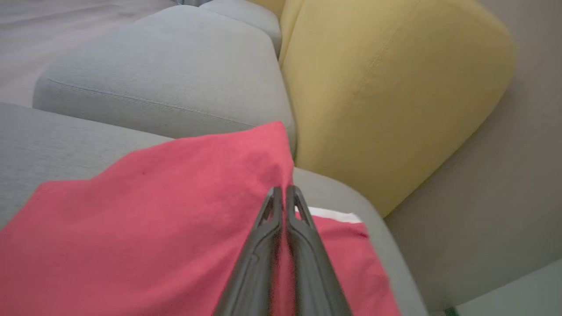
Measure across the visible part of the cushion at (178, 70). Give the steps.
Physical size ≈ 60.4 cm
Edges: (57, 60), (282, 80)
Apparent size = √((282 − 57)² + (80 − 60)²) = 226 px
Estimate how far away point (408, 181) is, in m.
0.51
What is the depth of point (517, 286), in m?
0.45
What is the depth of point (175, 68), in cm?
50.5
